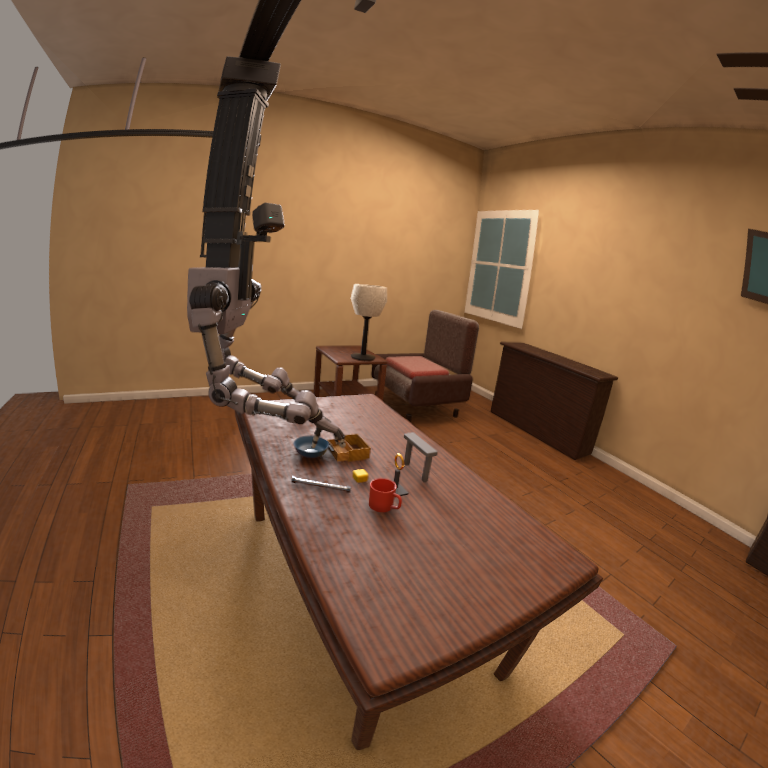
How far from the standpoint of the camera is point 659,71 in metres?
1.62

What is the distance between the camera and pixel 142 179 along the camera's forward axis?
300.7 centimetres

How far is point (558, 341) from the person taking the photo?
4048 millimetres

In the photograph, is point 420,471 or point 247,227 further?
point 247,227

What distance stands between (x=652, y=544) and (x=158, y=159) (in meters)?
5.70

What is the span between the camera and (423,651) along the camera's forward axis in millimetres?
725

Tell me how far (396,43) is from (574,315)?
3272 mm

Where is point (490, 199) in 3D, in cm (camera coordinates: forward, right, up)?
(477.9, 149.9, 259.7)

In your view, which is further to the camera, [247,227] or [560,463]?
[247,227]

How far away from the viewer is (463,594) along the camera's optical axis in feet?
2.99

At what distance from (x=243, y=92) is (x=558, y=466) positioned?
3.68 m

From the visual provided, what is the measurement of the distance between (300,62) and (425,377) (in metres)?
3.39

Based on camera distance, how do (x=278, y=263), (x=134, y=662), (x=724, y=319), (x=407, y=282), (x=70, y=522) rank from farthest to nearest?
(x=407, y=282), (x=278, y=263), (x=724, y=319), (x=70, y=522), (x=134, y=662)

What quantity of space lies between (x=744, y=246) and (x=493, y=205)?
3.38 m

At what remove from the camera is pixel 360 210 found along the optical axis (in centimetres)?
427.2

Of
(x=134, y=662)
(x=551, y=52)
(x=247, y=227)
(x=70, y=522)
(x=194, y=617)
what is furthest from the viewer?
(x=247, y=227)

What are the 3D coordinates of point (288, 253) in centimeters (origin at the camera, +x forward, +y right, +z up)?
(406.2, -108.7, 148.5)

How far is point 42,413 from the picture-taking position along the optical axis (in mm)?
2875

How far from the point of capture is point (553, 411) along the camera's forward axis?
144.89 inches

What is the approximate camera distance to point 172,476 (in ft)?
8.09

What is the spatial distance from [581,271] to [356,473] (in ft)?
11.73

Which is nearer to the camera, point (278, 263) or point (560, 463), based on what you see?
point (560, 463)

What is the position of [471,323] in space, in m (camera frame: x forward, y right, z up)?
(3.929, 0.929, 0.642)
